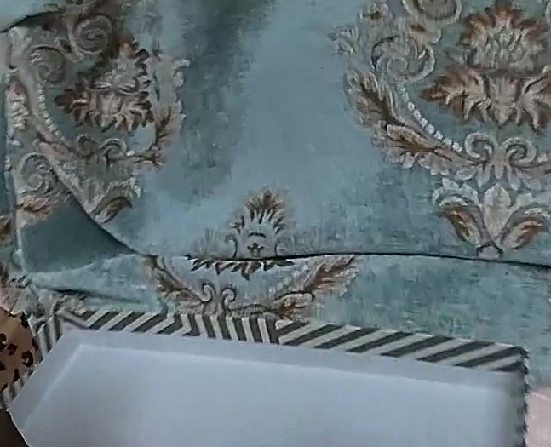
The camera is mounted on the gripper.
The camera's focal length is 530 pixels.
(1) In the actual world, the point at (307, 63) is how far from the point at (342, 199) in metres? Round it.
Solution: 0.10 m
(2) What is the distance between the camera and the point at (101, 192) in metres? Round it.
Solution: 0.44 m
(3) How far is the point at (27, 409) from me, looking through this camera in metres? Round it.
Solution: 0.33 m
